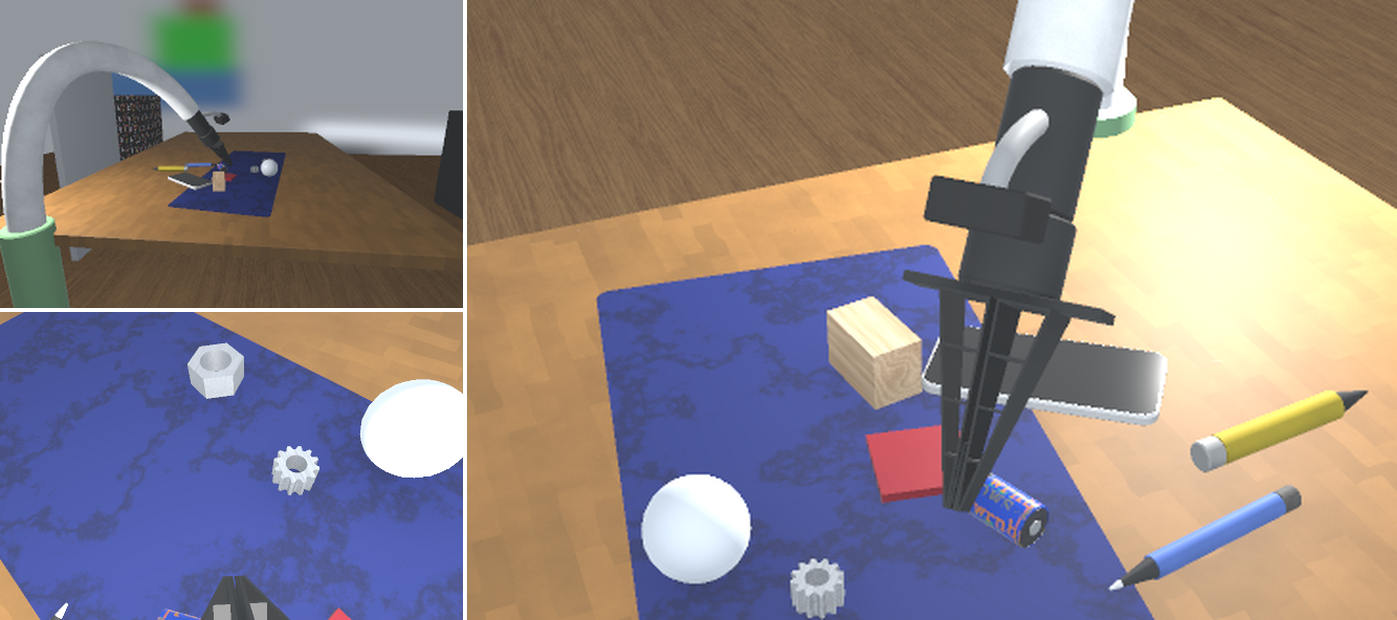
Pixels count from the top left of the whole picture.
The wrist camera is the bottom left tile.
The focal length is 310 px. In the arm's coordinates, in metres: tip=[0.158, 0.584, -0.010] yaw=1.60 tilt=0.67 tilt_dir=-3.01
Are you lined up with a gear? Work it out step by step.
Gear: at (298, 464)
Going straight down, the gripper lands at: (235, 597)
Gap right in the image ≈ 0.047 m
Gap up in the image ≈ 0.079 m
Image right, in the arm's axes = (cos(yaw), sin(yaw)) = (cos(1.60), sin(1.60)) = (-0.029, 1.000)
Image up, in the arm's axes = (-sin(yaw), cos(yaw)) = (-1.000, -0.029)
Move = gap right × image right + gap up × image up = 0.047 × (-0.029, 1.000) + 0.079 × (-1.000, -0.029) = (-0.080, 0.045) m
Goal = tip + move = (0.158, 0.584) + (-0.080, 0.045) = (0.078, 0.629) m
Length of the move = √((-0.080)² + 0.045²) = 0.092 m
Lined up (within 0.02 m)? 0.092 ≥ 0.02, so no
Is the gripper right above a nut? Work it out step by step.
Nut: at (214, 362)
Going straight down, the gripper lands at: (235, 597)
Gap right in the image ≈ -0.004 m
Gap up in the image ≈ 0.183 m
Image right, in the arm's axes = (cos(yaw), sin(yaw)) = (cos(1.60), sin(1.60)) = (-0.029, 1.000)
Image up, in the arm's axes = (-sin(yaw), cos(yaw)) = (-1.000, -0.029)
Move = gap right × image right + gap up × image up = -0.004 × (-0.029, 1.000) + 0.183 × (-1.000, -0.029) = (-0.183, -0.009) m
Goal = tip + move = (0.158, 0.584) + (-0.183, -0.009) = (-0.025, 0.575) m
Length of the move = √((-0.183)² + (-0.009)²) = 0.183 m
Lined up (within 0.02 m)? 0.183 ≥ 0.02, so no
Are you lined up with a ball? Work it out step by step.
Ball: at (418, 428)
Going straight down, the gripper lands at: (235, 597)
Gap right in the image ≈ 0.100 m
Gap up in the image ≈ 0.068 m
Image right, in the arm's axes = (cos(yaw), sin(yaw)) = (cos(1.60), sin(1.60)) = (-0.029, 1.000)
Image up, in the arm's axes = (-sin(yaw), cos(yaw)) = (-1.000, -0.029)
Move = gap right × image right + gap up × image up = 0.100 × (-0.029, 1.000) + 0.068 × (-1.000, -0.029) = (-0.071, 0.098) m
Goal = tip + move = (0.158, 0.584) + (-0.071, 0.098) = (0.087, 0.682) m
Length of the move = √((-0.071)² + 0.098²) = 0.121 m
Lined up (within 0.02 m)? 0.121 ≥ 0.02, so no
